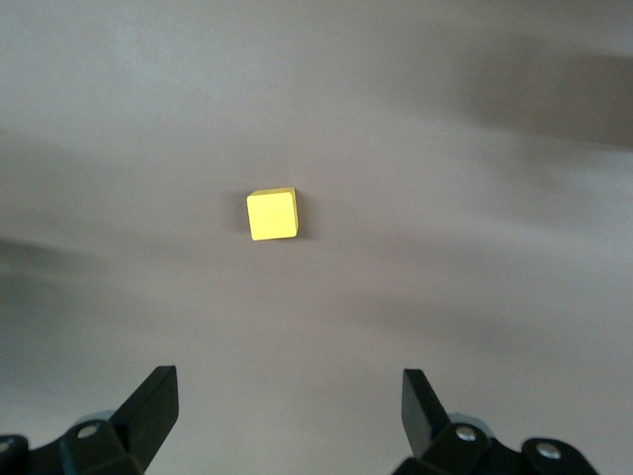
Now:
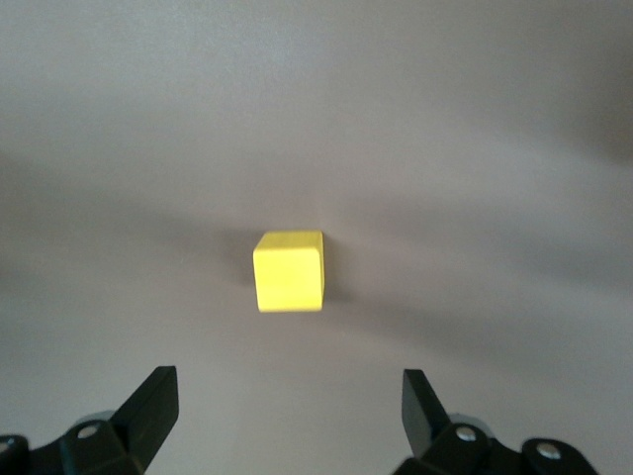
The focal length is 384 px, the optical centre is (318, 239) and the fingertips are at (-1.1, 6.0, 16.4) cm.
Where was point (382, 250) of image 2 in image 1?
[338, 199]
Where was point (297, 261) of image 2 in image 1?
[278, 202]
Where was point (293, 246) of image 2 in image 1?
[274, 192]
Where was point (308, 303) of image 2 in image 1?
[287, 233]
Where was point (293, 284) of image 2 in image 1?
[276, 220]
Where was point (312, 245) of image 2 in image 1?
[287, 191]
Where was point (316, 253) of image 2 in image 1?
[291, 196]
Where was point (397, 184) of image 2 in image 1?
[345, 151]
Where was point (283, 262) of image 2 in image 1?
[268, 203]
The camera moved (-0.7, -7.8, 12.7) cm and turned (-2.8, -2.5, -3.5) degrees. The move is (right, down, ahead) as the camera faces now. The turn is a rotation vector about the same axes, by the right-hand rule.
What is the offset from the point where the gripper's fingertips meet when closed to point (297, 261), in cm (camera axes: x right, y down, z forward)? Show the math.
In image 1: (278, 202)
Lens distortion: small
Corrected for the turn = (278, 202) rotated by (2.8, 2.5, 3.5) degrees = (298, 181)
Parallax in y = 181 - 261 = -80 px
Pixels from centre = 181 - 239 = -58 px
Depth = (focal length * move down - pixels from centre * move ahead) / parallax = (384 * (-7.8) - (-58) * 12.7) / (-80) = (-2995.2 - (-736.6)) / (-80) = -2258.6 / (-80) = 28.2 cm
Right of the camera = (x - centre x) * depth / focal length = (297 - 318) * 28.2 / 384 = -1.5 cm
Down from the camera = (y - centre y) * depth / focal length = (261 - 239) * 28.2 / 384 = 1.6 cm
From the fingertips = (right, down, depth) - fingertips = (-1.5, 1.6, 28.2) - (-1.1, 6.0, 16.4) = (-0.4, -4.4, 11.8) cm
Between the fingers? no
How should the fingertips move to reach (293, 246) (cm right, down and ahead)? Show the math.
In image 1: (274, 192)
Lens distortion: small
Corrected for the turn = (274, 192) rotated by (2.8, 2.5, 3.5) degrees = (294, 171)
Parallax in y = 171 - 246 = -75 px
Pixels from centre = 171 - 239 = -68 px
Depth = (focal length * move down - pixels from centre * move ahead) / parallax = (384 * (-7.8) - (-68) * 12.7) / (-75) = (-2995.2 - (-863.6)) / (-75) = -2131.6 / (-75) = 28.4 cm
Right of the camera = (x - centre x) * depth / focal length = (293 - 318) * 28.4 / 384 = -1.8 cm
Down from the camera = (y - centre y) * depth / focal length = (246 - 239) * 28.4 / 384 = 0.5 cm
From the fingertips = (right, down, depth) - fingertips = (-1.8, 0.5, 28.4) - (-1.1, 6.0, 16.4) = (-0.7, -5.5, 12.0) cm
Between the fingers? no
